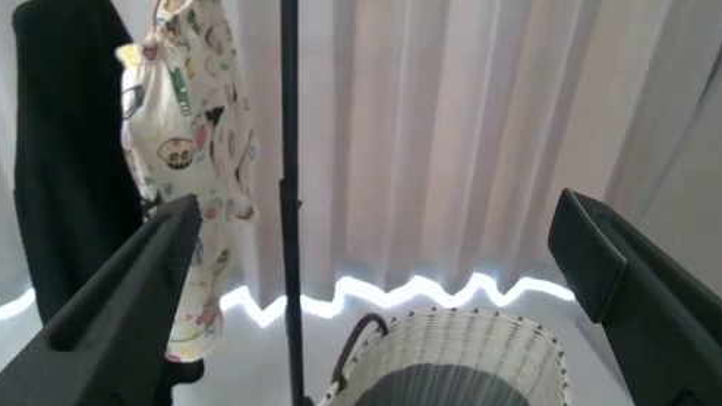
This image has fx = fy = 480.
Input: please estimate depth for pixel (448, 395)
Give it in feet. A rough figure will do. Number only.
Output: 3
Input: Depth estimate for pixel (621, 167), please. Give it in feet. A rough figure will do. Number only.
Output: 4
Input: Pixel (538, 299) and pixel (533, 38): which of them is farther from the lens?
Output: pixel (538, 299)
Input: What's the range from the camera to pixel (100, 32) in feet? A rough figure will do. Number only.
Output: 2
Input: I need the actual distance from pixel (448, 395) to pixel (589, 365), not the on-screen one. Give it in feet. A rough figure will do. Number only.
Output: 2
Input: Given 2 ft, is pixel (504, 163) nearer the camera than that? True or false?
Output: False.
